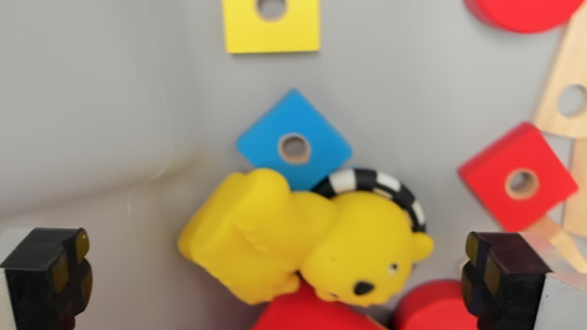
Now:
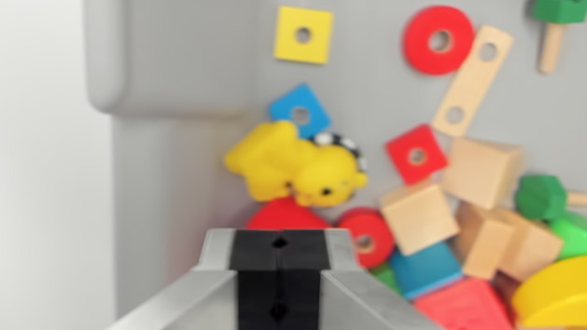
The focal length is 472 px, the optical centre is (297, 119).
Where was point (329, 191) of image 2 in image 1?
[368, 286]
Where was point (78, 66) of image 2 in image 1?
out of view
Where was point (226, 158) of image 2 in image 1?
[180, 242]
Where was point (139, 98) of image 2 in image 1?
out of view
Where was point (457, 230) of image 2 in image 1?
out of view
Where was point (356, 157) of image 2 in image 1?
[407, 204]
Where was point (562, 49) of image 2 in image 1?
out of view
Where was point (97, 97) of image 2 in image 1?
out of view
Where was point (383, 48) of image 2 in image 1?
[425, 2]
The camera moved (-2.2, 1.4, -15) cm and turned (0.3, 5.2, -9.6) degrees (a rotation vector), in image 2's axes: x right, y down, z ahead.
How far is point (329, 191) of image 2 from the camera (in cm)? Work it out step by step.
Match in image 1: (368, 286)
Lens distortion: small
Without the rotation = (368, 286) rotated by (-0.3, -5.2, 9.6) degrees = (296, 294)
Parallax in y = 294 - 191 = 103 px
Pixels from centre = 294 - 119 = 175 px
Depth = (focal length × move down - pixels from centre × move ahead) / parallax = (472 × 1.4 - 175 × (-15)) / 103 = (660.8 - (-2625)) / 103 = 3285.8 / 103 = 31.9 cm
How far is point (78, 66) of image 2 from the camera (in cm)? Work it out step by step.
Match in image 1: out of view, so can't triangulate
Estimated depth ≈ 33.4 cm
